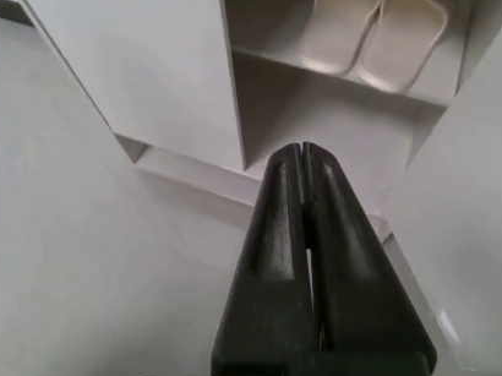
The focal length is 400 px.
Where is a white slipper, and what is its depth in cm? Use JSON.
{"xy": [418, 0], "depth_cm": 57.0}
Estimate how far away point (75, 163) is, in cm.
94.9
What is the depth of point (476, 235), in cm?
45.7
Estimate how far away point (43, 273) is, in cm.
85.5
